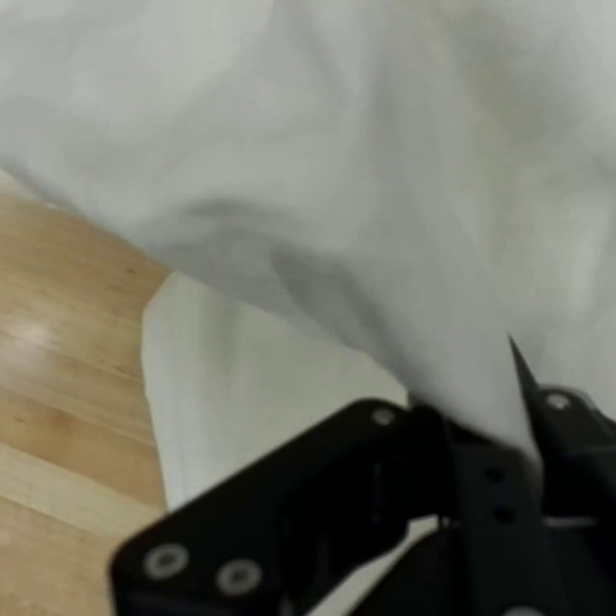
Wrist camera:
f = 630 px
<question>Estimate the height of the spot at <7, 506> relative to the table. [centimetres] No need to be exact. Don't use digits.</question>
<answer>zero centimetres</answer>
